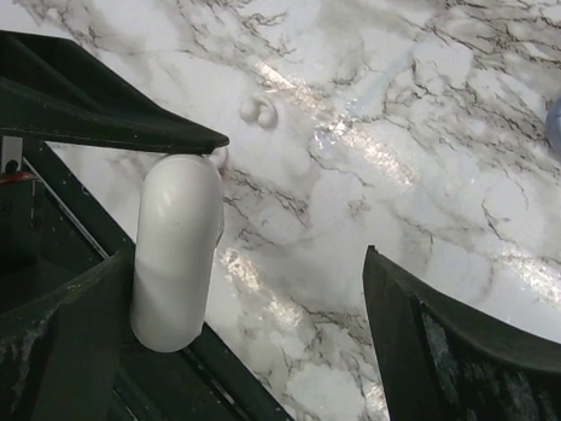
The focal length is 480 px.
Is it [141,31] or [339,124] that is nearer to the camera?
[339,124]

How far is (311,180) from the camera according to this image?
0.349 m

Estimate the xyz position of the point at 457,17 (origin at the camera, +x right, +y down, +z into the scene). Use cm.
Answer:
(12.5, -13.6, 33.3)

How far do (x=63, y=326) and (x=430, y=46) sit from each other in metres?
0.316

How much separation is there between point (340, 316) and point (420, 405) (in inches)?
9.44

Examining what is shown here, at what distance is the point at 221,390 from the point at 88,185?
0.203 m

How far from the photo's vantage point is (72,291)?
10.8 cm

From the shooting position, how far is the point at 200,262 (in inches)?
5.62

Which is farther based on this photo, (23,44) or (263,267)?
(263,267)

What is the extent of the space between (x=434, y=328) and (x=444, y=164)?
257 mm

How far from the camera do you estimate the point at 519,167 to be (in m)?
0.313

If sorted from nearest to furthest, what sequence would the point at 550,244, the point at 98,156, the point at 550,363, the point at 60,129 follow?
1. the point at 550,363
2. the point at 60,129
3. the point at 550,244
4. the point at 98,156

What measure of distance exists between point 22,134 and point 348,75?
0.266m

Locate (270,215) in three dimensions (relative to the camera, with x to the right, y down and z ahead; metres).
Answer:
(-0.007, 0.003, 0.355)

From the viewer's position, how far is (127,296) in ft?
0.467

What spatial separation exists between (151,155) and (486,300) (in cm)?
27.3

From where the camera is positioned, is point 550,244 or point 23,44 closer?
point 23,44

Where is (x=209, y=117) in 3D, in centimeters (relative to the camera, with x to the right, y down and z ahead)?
(-5.7, -7.4, 37.7)

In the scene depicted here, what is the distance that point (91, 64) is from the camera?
0.528 feet

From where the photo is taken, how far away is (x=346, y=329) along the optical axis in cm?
33.2

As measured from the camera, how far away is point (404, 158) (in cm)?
33.3

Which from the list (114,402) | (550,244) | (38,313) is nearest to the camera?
(38,313)

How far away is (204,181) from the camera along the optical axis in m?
0.138
